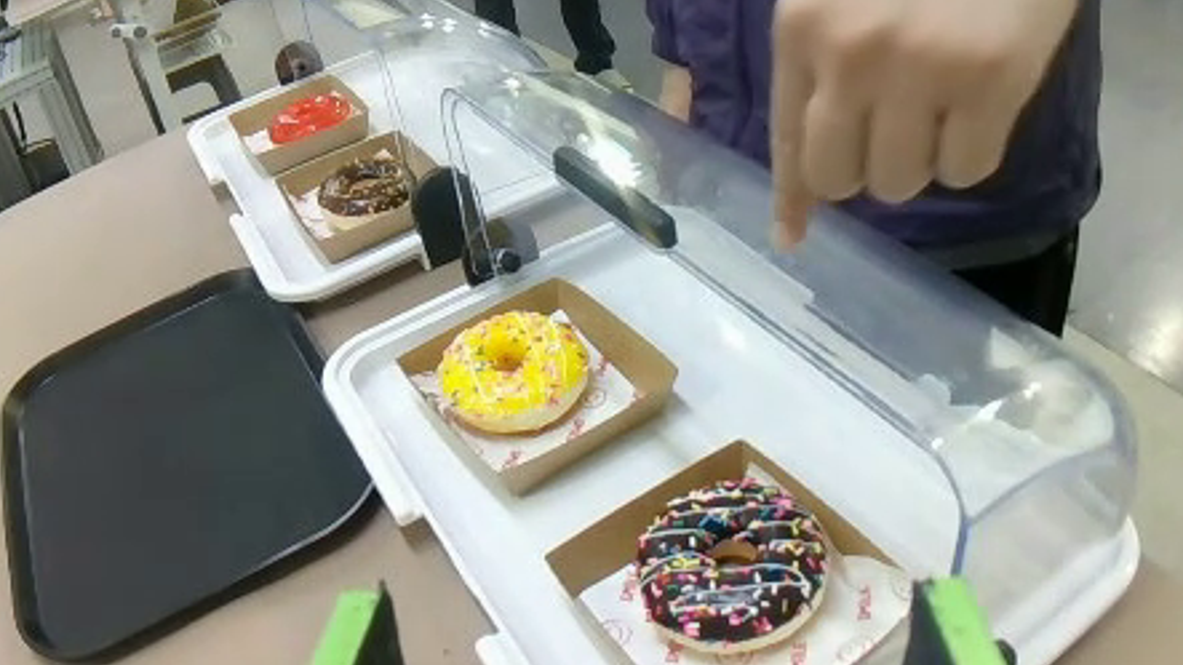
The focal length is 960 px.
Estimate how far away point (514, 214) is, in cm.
69.9
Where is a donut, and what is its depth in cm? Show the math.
Pixel: (735, 559)
Opposite edges: (639, 585), (825, 548)
Size in the image = sqrt((825 - 639)^2 + (585 - 548)^2) = 190 px
Real size: about 9.1 cm
Depth = focal length * real size / size in the image = 960 * 9.1 / 190 = 46.0 cm
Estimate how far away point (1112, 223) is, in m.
1.989
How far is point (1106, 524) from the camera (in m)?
0.407
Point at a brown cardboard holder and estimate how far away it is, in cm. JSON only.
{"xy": [610, 337], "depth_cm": 62.6}
